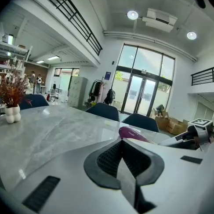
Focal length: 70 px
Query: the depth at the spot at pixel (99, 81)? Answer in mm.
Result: 3220 mm.
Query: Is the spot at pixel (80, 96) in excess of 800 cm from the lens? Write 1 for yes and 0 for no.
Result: 0
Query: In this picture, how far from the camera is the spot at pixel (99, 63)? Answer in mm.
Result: 3407 mm.
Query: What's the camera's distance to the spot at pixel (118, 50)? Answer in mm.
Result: 3057 mm.
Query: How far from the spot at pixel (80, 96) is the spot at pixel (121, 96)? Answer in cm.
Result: 224.8 cm.
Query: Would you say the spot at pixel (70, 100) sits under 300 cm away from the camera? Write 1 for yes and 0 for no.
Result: 0
